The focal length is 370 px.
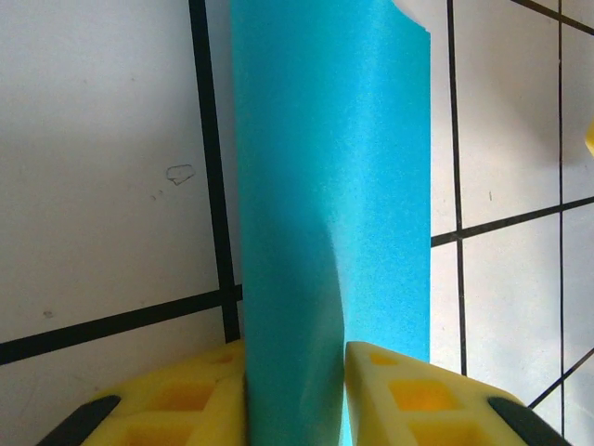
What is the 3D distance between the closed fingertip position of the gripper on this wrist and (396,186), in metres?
0.062

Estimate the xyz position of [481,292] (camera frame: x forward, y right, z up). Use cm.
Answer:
(15.7, 8.0, -2.9)

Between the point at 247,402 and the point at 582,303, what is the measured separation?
0.242 meters

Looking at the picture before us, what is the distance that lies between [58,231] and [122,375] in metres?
0.033

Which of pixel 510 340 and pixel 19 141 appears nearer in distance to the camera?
pixel 19 141

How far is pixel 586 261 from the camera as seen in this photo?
0.228 metres

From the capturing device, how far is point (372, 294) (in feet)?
0.370

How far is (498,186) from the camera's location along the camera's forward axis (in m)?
0.162

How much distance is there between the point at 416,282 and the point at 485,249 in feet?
0.167

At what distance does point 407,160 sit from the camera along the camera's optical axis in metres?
0.122

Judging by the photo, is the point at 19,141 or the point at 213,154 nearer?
the point at 19,141

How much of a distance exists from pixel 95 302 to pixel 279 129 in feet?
0.176

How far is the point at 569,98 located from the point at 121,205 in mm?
237

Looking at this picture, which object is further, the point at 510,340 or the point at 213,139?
the point at 510,340

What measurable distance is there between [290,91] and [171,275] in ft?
0.164

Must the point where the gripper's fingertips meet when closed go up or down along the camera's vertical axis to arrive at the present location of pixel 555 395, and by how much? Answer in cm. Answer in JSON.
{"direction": "down", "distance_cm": 6.3}

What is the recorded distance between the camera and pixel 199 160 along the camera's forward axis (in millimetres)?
85

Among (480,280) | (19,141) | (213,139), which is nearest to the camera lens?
(19,141)

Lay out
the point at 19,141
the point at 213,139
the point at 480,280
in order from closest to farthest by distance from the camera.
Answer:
1. the point at 19,141
2. the point at 213,139
3. the point at 480,280

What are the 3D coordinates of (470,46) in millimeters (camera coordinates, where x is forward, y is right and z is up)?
(145, 70, 71)

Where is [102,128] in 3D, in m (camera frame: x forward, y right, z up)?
(0.073, -0.039, 0.019)

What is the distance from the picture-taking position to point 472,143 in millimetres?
149

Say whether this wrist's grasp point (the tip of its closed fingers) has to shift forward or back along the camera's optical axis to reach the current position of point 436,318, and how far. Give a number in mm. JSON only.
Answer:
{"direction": "forward", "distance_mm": 46}

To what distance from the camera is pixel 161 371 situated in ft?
0.241

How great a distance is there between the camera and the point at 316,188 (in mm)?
88

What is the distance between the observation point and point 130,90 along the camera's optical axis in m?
0.076

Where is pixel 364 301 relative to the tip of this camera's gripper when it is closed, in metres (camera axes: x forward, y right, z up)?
(0.016, 0.019, 0.011)
